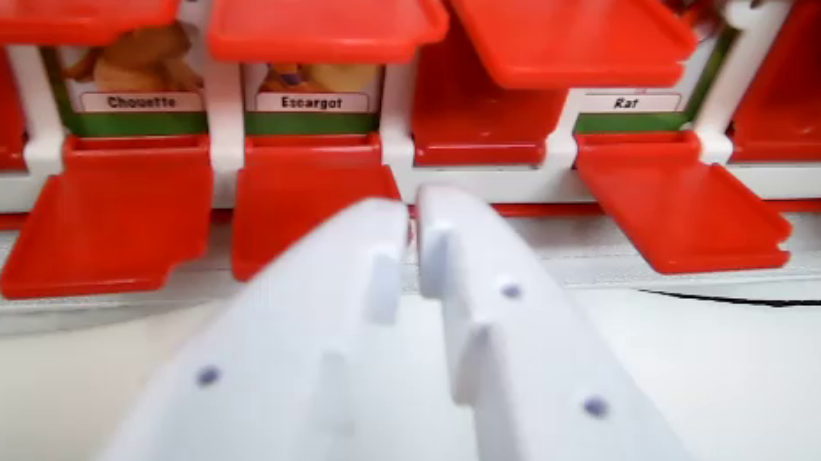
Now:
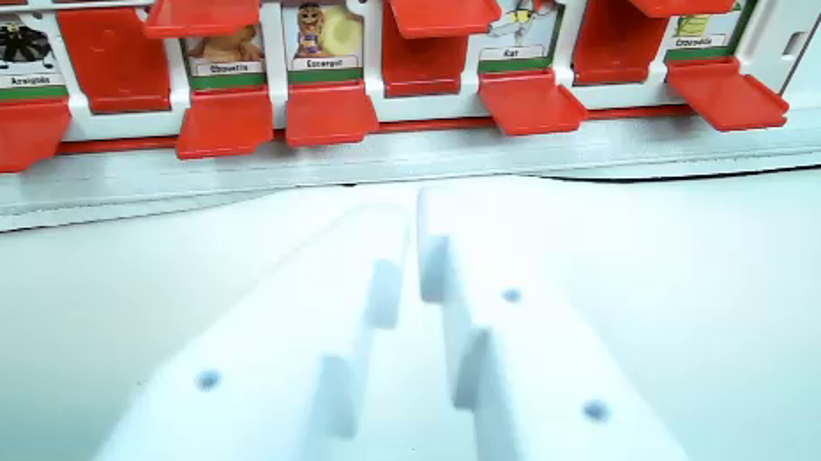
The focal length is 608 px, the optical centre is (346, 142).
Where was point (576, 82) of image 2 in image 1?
[734, 157]
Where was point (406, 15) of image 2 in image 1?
[494, 35]
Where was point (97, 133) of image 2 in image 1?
out of view
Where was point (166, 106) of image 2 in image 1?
[19, 166]
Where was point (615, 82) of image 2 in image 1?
[793, 161]
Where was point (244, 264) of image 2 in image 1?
hidden
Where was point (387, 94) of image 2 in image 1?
[419, 162]
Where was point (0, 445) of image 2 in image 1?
out of view
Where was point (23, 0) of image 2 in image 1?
out of view
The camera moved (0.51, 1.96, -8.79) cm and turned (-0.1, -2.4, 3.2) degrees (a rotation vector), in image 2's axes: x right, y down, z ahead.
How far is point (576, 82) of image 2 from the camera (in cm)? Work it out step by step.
Match in image 1: (734, 157)
Lens distortion: small
Without the rotation = (734, 157) rotated by (0.1, 2.4, -3.2) degrees = (771, 133)
Shift in x = 771 - 576 = 195 px
Pixels from centre = 771 - 346 = 425 px
Depth = (focal length * move right - pixels from centre * move ahead) / shift = (608 * 0.51 - 425 * (-8.79)) / 195 = (310.08 - (-3735.75)) / 195 = 4045.83 / 195 = 20.7 cm
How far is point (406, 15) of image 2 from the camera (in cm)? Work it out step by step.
Match in image 1: (494, 35)
Lens distortion: small
Without the rotation = (494, 35) rotated by (0.1, 2.4, -3.2) degrees = (515, 24)
Shift in x = 515 - 406 = 109 px
Pixels from centre = 515 - 346 = 169 px
Depth = (focal length * move right - pixels from centre * move ahead) / shift = (608 * 0.51 - 169 * (-8.79)) / 109 = (310.08 - (-1485.51)) / 109 = 1795.59 / 109 = 16.5 cm
